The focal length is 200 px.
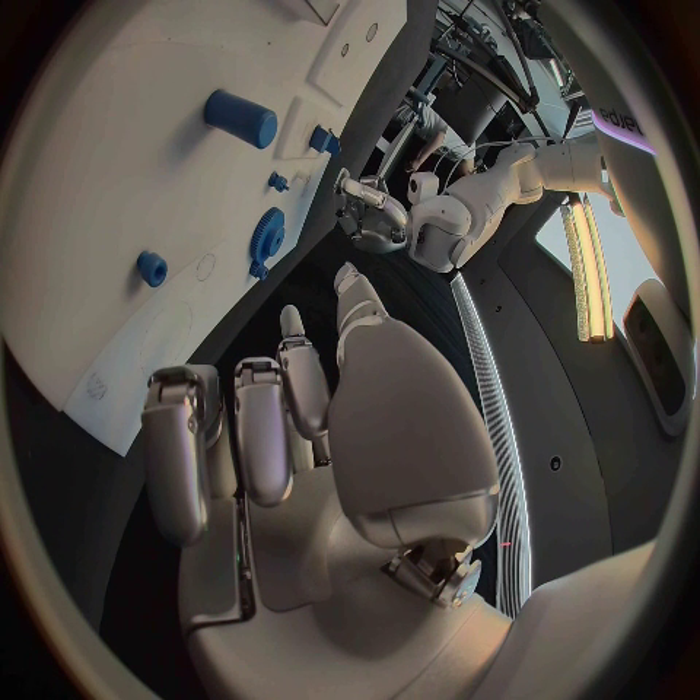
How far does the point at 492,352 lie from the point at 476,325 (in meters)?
0.345

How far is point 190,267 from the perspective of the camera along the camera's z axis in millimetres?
123

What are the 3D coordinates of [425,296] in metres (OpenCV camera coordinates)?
(0.738, -0.380, 1.694)

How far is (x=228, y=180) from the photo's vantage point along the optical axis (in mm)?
112

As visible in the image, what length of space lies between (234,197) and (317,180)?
0.205 m

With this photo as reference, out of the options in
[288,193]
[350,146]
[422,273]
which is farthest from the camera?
[422,273]

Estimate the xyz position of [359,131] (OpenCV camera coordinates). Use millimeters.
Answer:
(32, -368, 321)

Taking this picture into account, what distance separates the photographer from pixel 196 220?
10.5 cm

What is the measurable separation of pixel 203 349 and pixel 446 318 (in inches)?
80.04

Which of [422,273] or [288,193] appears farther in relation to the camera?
[422,273]

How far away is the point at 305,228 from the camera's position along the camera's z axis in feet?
1.267

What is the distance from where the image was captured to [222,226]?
0.452 ft

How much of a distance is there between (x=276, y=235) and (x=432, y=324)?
61.10 inches

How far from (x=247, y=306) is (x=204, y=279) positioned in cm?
15.4

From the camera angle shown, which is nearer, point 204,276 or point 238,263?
point 204,276

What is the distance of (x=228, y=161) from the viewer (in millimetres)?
101

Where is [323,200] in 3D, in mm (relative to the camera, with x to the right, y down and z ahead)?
(-48, -265, 392)

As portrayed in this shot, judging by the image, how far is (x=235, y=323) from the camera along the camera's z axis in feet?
0.936

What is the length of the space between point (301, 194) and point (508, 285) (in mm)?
2312

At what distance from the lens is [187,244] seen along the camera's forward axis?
10.8cm

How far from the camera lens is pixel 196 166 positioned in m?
0.078

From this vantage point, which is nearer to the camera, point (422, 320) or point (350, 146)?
point (350, 146)

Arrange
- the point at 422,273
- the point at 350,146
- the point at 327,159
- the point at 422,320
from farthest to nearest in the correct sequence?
the point at 422,273 → the point at 422,320 → the point at 350,146 → the point at 327,159
